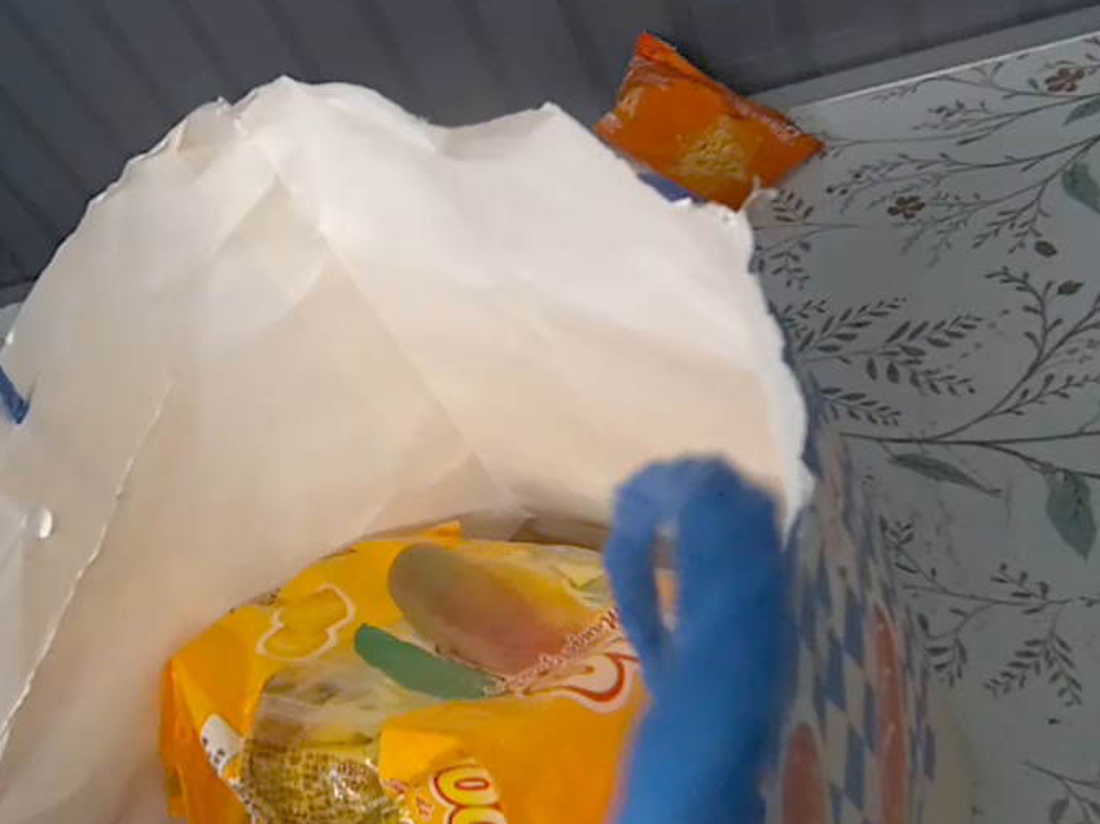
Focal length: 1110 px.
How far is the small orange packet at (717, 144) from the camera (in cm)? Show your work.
True size: about 9.5 cm
Opposite edges: (622, 84), (778, 182)
Apparent size = sqrt((778 - 622)^2 + (182 - 84)^2) = 184 px
Distance from the camera = focal length * true size / apparent size = 1110 * 9.5 / 184 = 57.3 cm
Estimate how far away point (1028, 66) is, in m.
0.535
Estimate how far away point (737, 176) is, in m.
0.552
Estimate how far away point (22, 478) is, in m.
0.269
